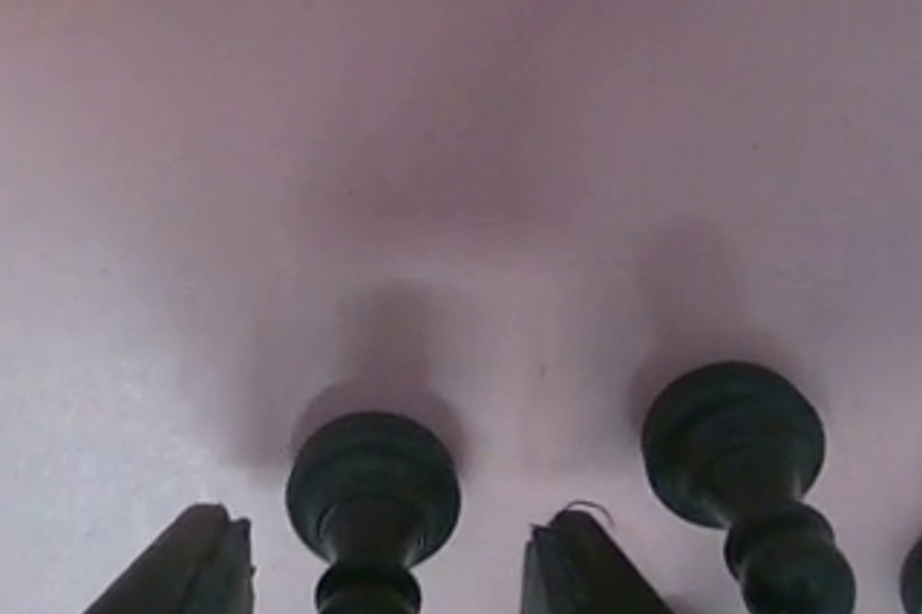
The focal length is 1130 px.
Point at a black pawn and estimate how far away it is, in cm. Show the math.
Position in the image: (733, 442)
Edge pixels: (678, 381), (854, 599)
Span in the image = sqrt((854 - 678)**2 + (599 - 381)**2) = 280 px
True span ~ 2.3 cm
Distance from the camera = focal length * true span / span in the image = 1130 * 2.3 / 280 = 9.3 cm
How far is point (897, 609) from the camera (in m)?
0.110
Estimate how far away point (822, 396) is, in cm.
10.1
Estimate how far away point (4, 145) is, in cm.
9.3
